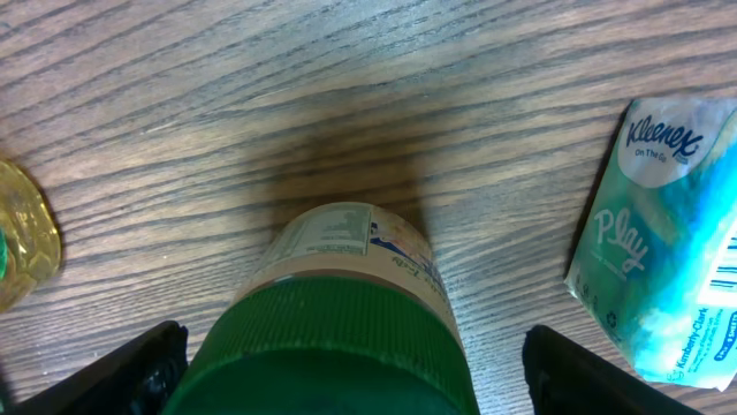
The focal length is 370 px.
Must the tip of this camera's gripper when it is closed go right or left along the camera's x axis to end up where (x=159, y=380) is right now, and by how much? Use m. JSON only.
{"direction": "left", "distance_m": 0.046}

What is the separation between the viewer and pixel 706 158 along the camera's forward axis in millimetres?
91

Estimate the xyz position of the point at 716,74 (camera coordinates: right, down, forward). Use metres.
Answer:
(0.119, -0.044, 0.125)

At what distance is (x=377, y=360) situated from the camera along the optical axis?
2.41 inches

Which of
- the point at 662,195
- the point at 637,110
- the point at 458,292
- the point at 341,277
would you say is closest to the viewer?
the point at 341,277

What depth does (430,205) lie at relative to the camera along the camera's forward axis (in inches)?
5.57

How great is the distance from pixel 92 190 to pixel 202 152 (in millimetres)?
48

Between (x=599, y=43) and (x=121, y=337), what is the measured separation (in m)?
0.220

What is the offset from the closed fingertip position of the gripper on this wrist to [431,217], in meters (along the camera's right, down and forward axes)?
(0.025, -0.031, 0.048)

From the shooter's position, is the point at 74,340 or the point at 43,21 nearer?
the point at 43,21

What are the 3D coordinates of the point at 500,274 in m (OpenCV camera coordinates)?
(0.054, 0.027, 0.149)

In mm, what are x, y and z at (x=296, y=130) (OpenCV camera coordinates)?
(-25, -27, 135)

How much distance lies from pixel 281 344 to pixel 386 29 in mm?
105

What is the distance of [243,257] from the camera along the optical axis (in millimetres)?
150

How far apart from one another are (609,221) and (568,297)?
0.042 meters

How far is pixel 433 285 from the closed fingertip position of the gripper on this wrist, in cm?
2.4

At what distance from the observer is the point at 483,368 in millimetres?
162

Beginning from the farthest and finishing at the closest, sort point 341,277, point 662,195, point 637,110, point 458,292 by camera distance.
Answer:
point 458,292, point 637,110, point 662,195, point 341,277

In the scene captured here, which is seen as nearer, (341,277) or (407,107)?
(341,277)

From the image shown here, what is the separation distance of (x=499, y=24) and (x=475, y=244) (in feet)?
0.257

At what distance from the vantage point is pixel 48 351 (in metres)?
0.166

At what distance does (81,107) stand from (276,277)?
0.110 m

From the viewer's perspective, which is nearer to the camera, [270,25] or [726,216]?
[726,216]

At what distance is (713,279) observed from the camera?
0.092 m

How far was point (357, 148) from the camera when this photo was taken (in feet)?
0.446

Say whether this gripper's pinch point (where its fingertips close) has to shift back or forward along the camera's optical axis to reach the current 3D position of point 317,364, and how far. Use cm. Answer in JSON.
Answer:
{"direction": "back", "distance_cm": 3.5}

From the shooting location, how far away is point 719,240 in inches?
3.53
